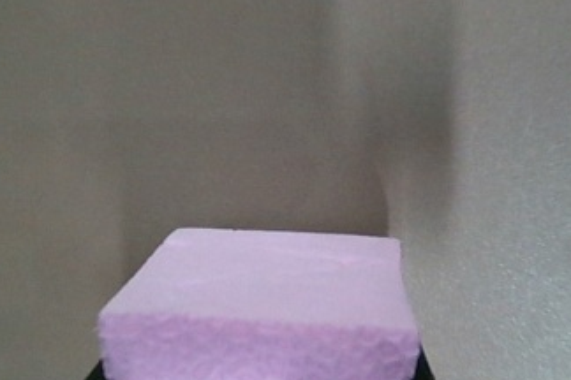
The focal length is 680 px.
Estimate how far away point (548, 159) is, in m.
0.18
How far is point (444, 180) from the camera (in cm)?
18.7
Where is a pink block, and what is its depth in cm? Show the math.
Pixel: (261, 350)
Endpoints: (108, 372), (411, 372)
Apparent size = 411 − 108 = 303 px
Real size ≈ 5.5 cm
Depth = focal length × real size ÷ apparent size = 680 × 5.5 ÷ 303 = 12.3 cm
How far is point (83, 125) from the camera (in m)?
0.20
